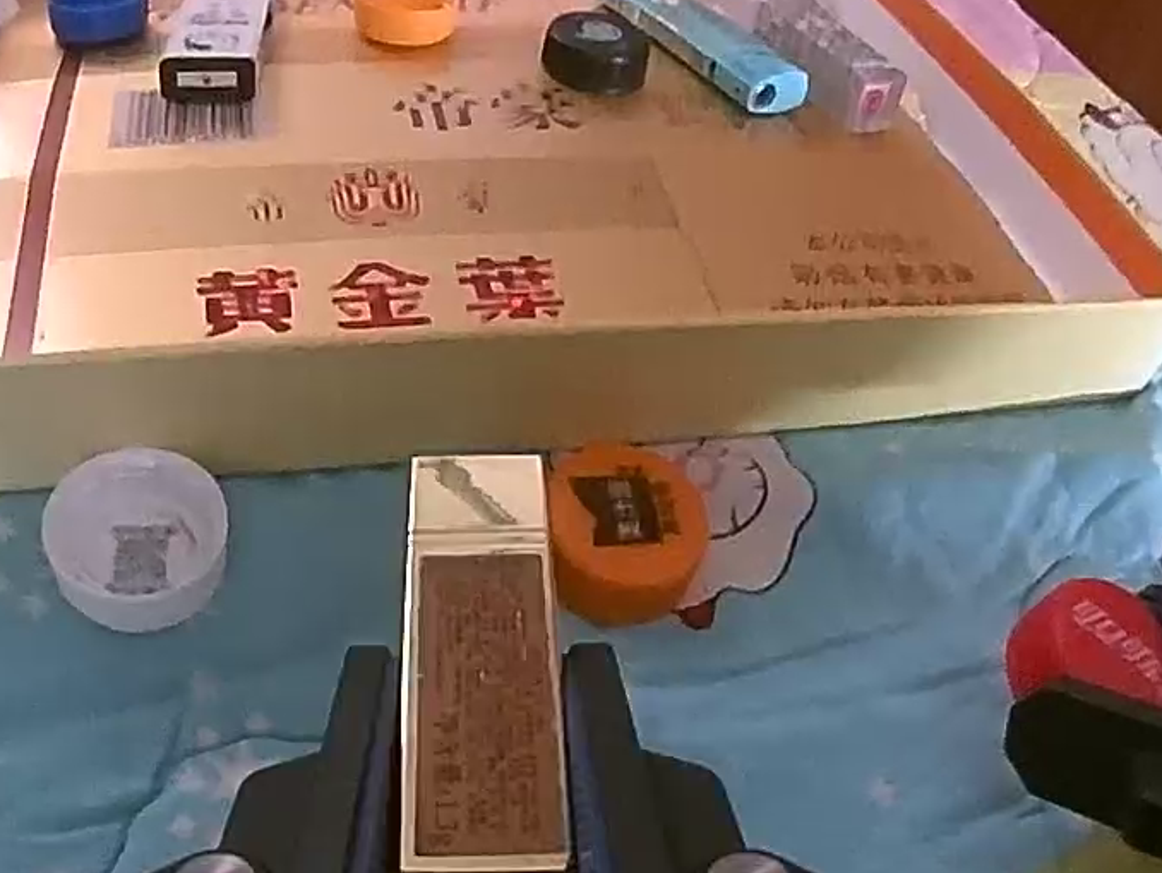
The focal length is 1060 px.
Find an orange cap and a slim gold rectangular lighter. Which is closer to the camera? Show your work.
Orange cap: pixel (629, 532), depth ≈ 17.1 cm
Slim gold rectangular lighter: pixel (480, 683), depth ≈ 11.3 cm
Depths: 11.3 < 17.1
Closer to the camera: slim gold rectangular lighter
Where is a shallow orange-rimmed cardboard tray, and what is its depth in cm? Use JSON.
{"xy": [497, 391], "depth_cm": 17.9}
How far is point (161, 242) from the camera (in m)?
0.220
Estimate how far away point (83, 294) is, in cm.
20.8
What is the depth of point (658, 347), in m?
0.178
